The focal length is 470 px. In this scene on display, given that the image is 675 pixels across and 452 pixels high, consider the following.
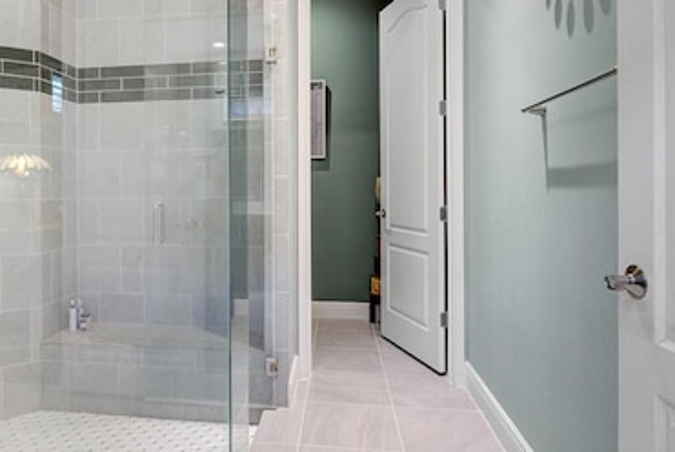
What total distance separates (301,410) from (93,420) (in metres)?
0.95

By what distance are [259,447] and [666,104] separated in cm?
183

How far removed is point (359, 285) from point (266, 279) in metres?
1.75

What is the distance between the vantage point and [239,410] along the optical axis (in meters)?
1.95

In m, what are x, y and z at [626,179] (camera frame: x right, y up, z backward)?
(0.57, 0.10, -1.04)

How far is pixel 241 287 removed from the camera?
2065mm

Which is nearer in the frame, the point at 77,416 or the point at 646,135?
the point at 646,135

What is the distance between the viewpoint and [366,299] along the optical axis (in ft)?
13.0

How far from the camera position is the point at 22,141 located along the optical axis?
1713 millimetres

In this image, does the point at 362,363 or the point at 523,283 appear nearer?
the point at 523,283

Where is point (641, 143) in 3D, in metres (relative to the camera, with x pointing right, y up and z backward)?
(0.56, 0.16, -0.98)

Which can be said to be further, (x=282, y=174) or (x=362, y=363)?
(x=362, y=363)

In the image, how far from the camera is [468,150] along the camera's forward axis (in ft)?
8.54

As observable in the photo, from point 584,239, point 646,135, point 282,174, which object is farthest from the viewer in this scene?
point 282,174

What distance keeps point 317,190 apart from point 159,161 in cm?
203

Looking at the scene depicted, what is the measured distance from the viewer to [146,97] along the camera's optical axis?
77.5 inches

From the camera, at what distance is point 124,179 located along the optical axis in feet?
6.46

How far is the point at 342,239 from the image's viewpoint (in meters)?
3.96

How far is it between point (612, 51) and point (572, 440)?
3.60ft

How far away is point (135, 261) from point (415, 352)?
180 centimetres

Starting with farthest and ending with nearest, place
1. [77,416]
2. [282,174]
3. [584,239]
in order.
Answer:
[282,174], [77,416], [584,239]

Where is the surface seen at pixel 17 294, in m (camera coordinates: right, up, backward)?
(-1.30, -0.28, -1.76)

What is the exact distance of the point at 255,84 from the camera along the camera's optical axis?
7.00 feet
